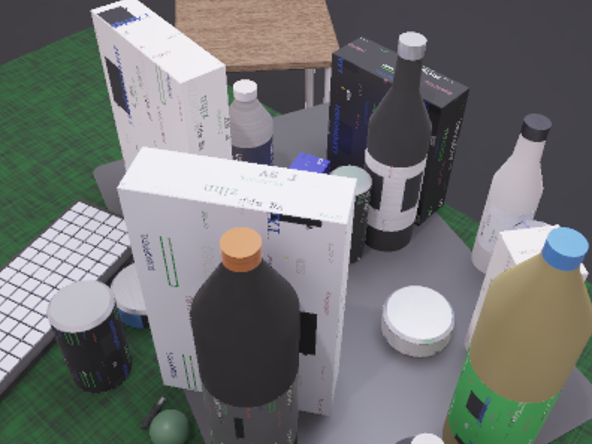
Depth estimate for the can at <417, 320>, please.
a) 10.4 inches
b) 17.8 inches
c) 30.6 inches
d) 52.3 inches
c
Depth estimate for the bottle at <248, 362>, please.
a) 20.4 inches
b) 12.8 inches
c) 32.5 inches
a
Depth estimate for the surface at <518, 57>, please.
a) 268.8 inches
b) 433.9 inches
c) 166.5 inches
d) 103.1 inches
d
